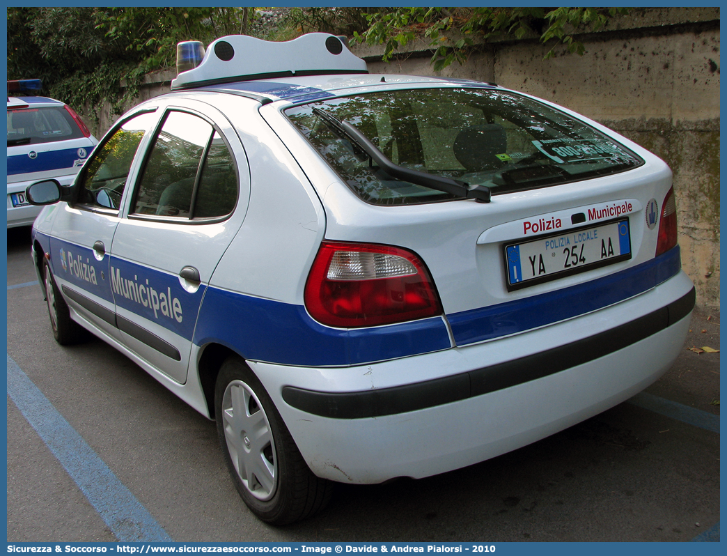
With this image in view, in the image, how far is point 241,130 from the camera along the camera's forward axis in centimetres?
233

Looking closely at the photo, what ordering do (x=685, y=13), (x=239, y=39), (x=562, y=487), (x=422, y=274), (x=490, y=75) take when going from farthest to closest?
(x=490, y=75), (x=685, y=13), (x=239, y=39), (x=562, y=487), (x=422, y=274)

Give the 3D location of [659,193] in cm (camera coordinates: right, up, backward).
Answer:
(113, 32, -238)

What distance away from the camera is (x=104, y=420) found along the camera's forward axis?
3.31 metres

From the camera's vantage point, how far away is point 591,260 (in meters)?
2.15

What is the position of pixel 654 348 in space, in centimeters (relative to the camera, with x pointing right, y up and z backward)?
(106, -26, -228)

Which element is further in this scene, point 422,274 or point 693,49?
point 693,49

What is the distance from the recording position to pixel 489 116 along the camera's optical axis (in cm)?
264

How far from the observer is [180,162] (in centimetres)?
275

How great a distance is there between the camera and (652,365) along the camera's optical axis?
2309mm

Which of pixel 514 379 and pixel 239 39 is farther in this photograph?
pixel 239 39

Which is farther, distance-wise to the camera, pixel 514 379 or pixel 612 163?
pixel 612 163

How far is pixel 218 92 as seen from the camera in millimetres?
2703

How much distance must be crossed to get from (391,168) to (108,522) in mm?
1742

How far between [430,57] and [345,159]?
4.71 metres

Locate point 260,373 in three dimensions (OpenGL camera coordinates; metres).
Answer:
(-0.34, -0.31, -2.07)

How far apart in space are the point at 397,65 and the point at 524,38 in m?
1.85

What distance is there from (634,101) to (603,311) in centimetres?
313

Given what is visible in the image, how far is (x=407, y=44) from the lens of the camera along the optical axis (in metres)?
6.48

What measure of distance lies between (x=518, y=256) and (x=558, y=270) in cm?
18

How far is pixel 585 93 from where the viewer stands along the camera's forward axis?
5012 mm

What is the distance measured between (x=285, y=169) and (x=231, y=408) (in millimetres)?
964

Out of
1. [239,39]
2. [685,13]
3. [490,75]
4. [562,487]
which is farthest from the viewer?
[490,75]
